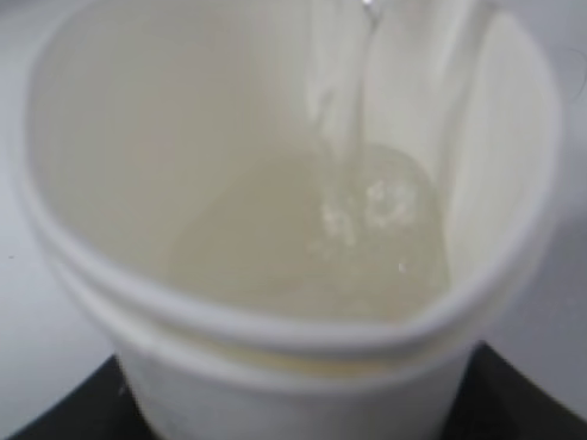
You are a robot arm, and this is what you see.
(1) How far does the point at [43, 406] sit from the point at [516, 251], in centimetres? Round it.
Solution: Approximately 17 centimetres.
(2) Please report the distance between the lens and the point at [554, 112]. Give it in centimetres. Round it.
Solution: I'd estimate 22 centimetres.
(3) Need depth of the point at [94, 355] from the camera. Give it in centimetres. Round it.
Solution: 21 centimetres.
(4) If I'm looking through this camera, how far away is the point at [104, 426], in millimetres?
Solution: It's roughly 75 millimetres from the lens.
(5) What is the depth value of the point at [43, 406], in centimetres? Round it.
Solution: About 21 centimetres from the camera.
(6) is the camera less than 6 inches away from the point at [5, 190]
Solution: No.
